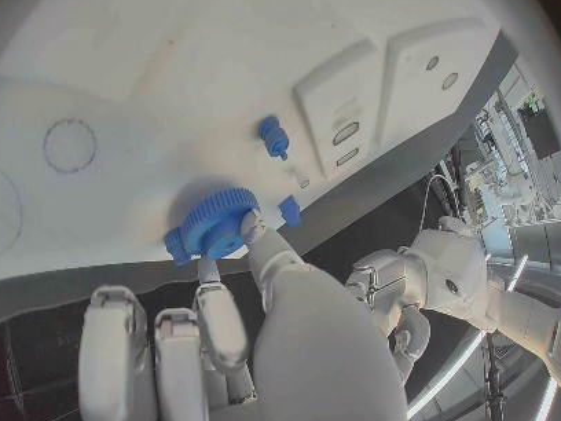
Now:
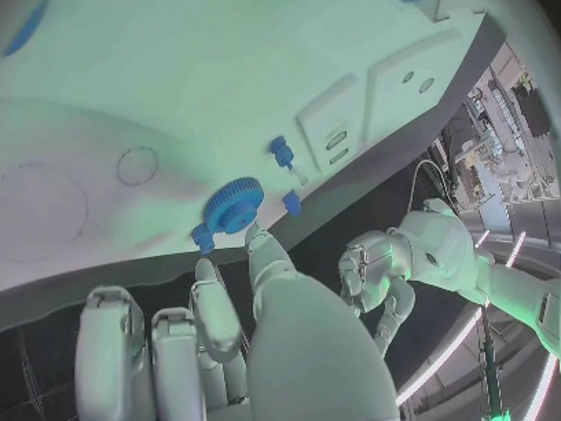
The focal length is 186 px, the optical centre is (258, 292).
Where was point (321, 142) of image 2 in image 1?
[326, 131]
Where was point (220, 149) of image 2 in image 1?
[185, 124]
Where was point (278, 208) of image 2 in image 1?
[273, 217]
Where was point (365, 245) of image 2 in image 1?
[375, 266]
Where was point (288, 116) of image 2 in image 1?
[282, 85]
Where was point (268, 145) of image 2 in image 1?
[256, 126]
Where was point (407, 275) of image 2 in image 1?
[421, 304]
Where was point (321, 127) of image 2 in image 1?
[327, 108]
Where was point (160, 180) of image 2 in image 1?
[105, 167]
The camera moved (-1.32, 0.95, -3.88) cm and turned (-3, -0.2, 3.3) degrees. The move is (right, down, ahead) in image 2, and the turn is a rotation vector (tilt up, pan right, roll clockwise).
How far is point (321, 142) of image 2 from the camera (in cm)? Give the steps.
Match in image 1: (326, 131)
Lens distortion: too large to triangulate
Depth ≈ 14.0 cm
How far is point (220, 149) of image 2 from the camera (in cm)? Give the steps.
Match in image 1: (185, 124)
Lens distortion: too large to triangulate
Depth ≈ 10.6 cm
